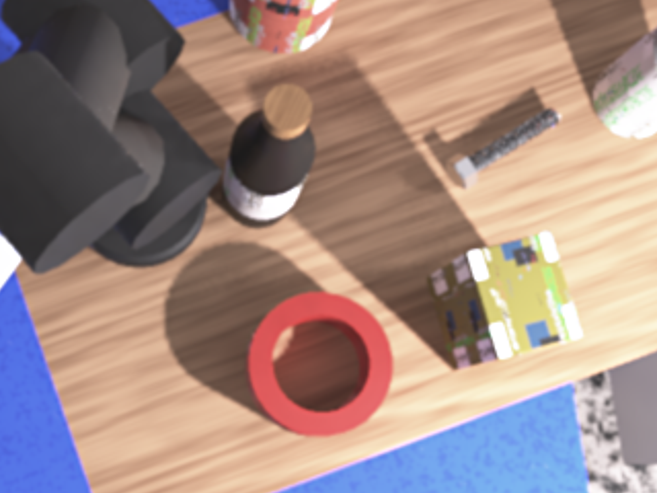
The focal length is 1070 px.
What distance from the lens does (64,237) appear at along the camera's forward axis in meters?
0.563

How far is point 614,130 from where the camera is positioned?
3.096 ft

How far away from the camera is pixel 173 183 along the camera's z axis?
712mm

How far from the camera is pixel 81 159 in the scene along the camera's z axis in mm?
555

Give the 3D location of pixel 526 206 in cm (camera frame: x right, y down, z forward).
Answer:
(16.4, -3.3, 92.8)

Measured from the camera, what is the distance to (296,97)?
0.673 meters

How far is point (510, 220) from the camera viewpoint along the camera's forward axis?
92.4cm

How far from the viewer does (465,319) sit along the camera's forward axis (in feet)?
2.715

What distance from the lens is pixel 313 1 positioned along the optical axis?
2.676 ft

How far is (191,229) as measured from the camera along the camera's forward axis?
0.847 metres
